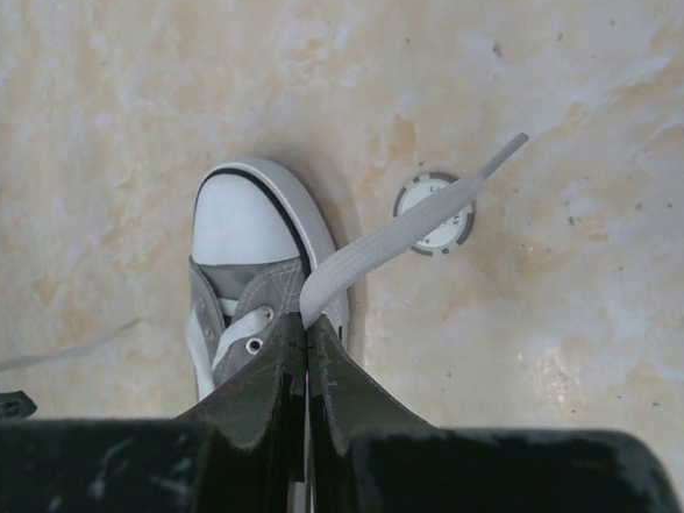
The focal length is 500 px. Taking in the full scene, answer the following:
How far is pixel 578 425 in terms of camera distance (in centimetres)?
22.4

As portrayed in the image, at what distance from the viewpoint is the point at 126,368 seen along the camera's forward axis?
37.9 centimetres

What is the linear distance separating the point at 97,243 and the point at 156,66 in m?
0.144

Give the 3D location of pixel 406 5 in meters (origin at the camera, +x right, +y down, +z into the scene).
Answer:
(0.031, -0.123, 0.247)

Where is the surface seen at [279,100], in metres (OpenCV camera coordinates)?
(-0.036, -0.090, 0.289)

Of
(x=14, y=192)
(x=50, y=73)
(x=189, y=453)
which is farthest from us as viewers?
(x=14, y=192)

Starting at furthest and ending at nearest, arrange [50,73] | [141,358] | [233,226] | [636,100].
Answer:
[50,73]
[141,358]
[233,226]
[636,100]

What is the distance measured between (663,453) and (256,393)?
19.8 centimetres

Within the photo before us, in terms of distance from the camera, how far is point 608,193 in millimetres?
211

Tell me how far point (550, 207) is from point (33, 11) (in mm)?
435

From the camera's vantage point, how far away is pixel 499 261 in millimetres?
235

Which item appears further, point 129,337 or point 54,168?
point 54,168

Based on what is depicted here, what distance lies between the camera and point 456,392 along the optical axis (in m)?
0.250

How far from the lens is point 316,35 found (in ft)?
0.896

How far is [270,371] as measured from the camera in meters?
0.097

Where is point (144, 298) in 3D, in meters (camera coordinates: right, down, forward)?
(-0.145, 0.031, 0.361)

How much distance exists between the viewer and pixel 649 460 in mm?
34

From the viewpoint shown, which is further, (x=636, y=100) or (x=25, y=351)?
(x=25, y=351)

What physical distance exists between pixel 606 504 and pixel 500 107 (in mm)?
221

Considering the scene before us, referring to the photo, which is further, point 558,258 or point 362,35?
point 362,35

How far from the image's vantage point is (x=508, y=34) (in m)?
0.225

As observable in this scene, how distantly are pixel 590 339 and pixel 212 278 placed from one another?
0.183 metres

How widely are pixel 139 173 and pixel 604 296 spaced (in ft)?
0.988
